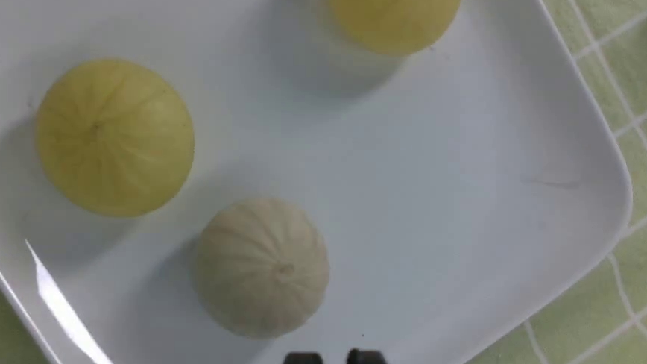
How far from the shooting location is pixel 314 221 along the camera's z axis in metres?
0.278

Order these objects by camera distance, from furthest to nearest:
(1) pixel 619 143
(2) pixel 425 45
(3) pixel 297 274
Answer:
1. (1) pixel 619 143
2. (2) pixel 425 45
3. (3) pixel 297 274

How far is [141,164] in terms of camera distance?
22.9 cm

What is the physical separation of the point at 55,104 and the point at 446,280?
0.169 metres

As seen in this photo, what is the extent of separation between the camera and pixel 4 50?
0.258 m

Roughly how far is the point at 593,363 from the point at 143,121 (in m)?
0.220

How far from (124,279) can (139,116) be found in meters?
0.070

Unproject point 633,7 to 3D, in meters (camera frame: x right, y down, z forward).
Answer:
(0.142, -0.080, 0.318)

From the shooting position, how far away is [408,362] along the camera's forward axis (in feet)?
0.916

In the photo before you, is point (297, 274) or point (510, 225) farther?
point (510, 225)

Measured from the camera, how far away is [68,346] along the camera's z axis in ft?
0.811

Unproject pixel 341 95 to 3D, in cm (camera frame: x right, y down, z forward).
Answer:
(0.7, -3.6, 28.4)

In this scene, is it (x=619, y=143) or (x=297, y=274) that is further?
(x=619, y=143)

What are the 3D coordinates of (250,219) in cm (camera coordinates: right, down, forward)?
(-2.6, 1.4, 24.1)

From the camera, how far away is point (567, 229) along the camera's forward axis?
29.6 cm

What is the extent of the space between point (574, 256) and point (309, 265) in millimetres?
122

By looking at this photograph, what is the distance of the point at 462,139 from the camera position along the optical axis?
0.962 feet

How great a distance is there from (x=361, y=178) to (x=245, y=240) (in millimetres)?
68

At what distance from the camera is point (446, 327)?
0.930ft

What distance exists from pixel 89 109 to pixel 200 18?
0.069 m

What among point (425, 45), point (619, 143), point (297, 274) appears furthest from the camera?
point (619, 143)

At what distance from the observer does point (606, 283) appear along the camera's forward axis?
0.999 feet

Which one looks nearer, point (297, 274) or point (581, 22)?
point (297, 274)
